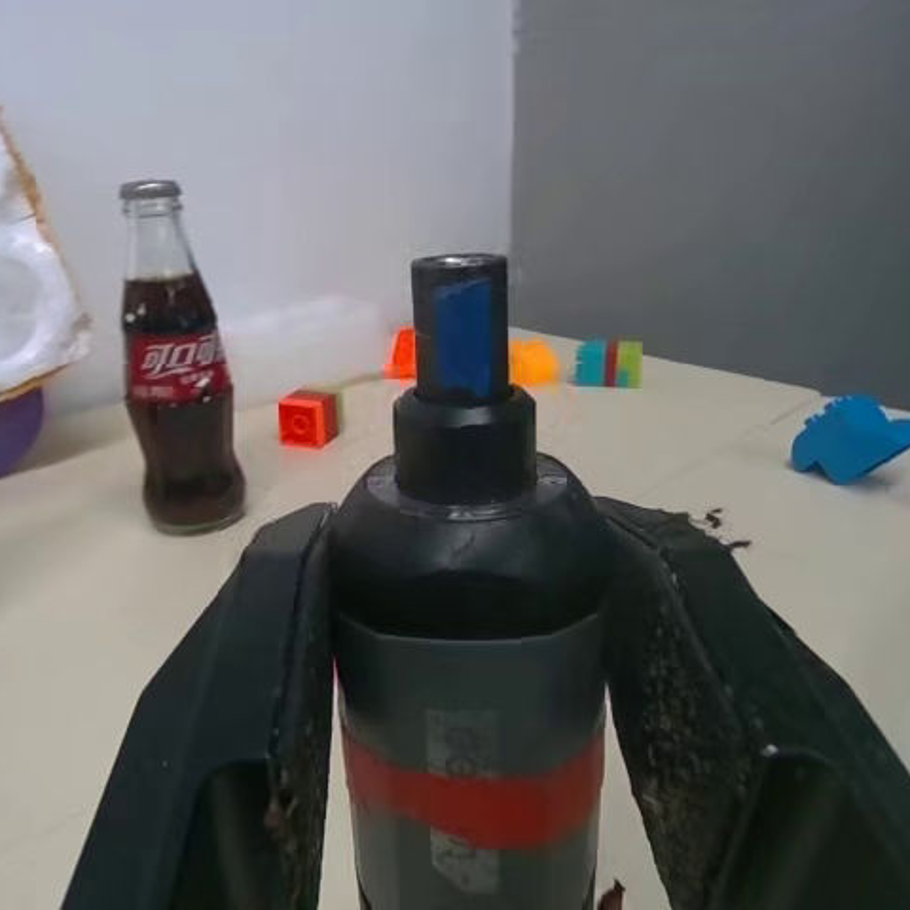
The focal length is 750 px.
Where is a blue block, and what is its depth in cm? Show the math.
Location: (852, 436)
Edge pixels: (834, 402), (874, 469)
Apparent size = sqrt((874 - 834)**2 + (469 - 402)**2) = 78 px
Actual size ~ 4.4 cm
Distance from the camera = focal length * actual size / apparent size = 750 * 4.4 / 78 = 42.3 cm
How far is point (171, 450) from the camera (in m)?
0.40
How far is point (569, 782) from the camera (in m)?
0.09
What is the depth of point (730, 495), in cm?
43.1
